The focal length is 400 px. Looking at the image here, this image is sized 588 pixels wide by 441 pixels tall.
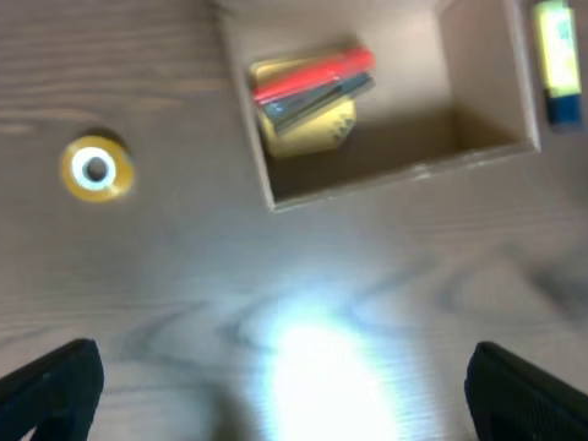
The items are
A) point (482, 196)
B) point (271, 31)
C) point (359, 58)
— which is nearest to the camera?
point (359, 58)

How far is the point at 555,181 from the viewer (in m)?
0.386

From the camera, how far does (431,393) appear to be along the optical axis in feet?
1.316

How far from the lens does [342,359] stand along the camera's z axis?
1.278ft

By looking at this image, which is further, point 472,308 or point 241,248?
point 472,308

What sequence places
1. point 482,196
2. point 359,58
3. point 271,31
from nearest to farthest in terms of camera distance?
1. point 359,58
2. point 271,31
3. point 482,196

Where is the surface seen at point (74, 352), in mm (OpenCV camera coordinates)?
(-49, 29, 86)

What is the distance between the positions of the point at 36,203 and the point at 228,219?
17.4 cm

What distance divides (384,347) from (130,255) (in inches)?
10.14

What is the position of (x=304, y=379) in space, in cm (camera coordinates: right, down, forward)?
(1.0, 15.5, 38.9)

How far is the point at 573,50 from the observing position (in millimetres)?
359

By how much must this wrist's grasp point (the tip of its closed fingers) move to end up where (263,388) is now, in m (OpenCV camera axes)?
(-0.025, 0.131, 0.292)

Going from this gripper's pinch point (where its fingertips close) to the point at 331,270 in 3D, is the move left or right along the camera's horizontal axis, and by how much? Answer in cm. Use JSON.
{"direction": "right", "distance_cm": 3.9}

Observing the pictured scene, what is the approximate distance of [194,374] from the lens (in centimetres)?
38.0

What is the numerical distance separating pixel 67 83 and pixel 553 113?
43.6 centimetres

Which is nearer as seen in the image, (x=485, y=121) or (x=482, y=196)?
(x=485, y=121)

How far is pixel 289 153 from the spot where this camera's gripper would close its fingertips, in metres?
0.280

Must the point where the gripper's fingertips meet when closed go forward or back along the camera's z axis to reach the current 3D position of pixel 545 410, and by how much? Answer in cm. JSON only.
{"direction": "back", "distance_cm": 2.5}

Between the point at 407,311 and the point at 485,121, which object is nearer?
the point at 485,121

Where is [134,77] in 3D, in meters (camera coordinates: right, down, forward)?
(-0.141, -0.126, 0.345)

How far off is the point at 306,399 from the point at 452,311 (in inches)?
6.58

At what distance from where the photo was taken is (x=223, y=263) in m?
0.370

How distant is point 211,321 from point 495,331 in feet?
0.916

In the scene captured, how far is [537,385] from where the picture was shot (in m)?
0.073

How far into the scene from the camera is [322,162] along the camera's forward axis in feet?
1.196

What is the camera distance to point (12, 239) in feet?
1.155

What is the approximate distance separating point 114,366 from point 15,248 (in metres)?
0.143
